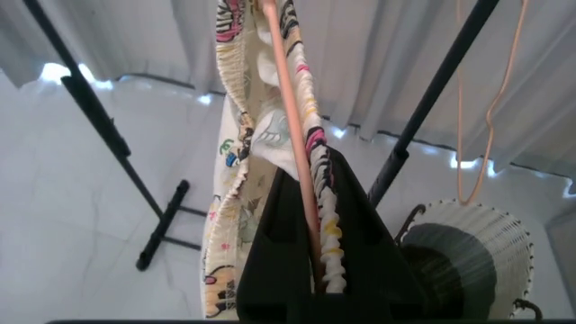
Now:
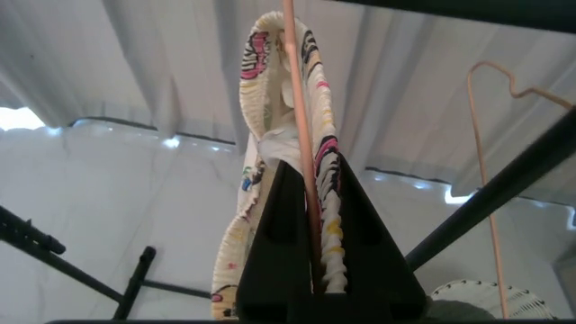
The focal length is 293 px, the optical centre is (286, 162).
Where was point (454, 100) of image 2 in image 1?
[463, 64]
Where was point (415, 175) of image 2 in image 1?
[424, 141]
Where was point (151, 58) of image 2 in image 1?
[196, 18]
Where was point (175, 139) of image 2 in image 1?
[208, 97]
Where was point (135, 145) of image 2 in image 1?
[173, 99]
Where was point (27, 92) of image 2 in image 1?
[87, 47]
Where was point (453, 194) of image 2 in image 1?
[458, 160]
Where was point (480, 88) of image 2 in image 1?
[486, 53]
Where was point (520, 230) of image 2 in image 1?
[518, 195]
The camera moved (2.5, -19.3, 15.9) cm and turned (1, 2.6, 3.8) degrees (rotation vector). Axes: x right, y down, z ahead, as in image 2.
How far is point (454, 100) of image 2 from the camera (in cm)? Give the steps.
In image 1: (463, 64)
Lens distortion: small
With the camera's turn undone = (463, 64) rotated by (-1, -2.6, -3.8) degrees = (438, 61)
Disparity in y = 61 - 100 = -39 px
Pixels from centre = 61 - 162 = -101 px
Depth = (focal length × move down - pixels from centre × move ahead) / disparity = (293 × (-19.3) - (-101) × 15.9) / (-39) = (-5654.9 - (-1605.9)) / (-39) = -4049 / (-39) = 103.8 cm
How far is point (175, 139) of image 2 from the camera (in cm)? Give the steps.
In image 1: (208, 97)
Lens distortion: small
With the camera's turn undone = (208, 97) rotated by (-1, -2.6, -3.8) degrees = (190, 107)
Disparity in y = 107 - 139 = -32 px
Pixels from centre = 107 - 162 = -55 px
Depth = (focal length × move down - pixels from centre × move ahead) / disparity = (293 × (-19.3) - (-55) × 15.9) / (-32) = (-5654.9 - (-874.5)) / (-32) = -4780.4 / (-32) = 149.4 cm
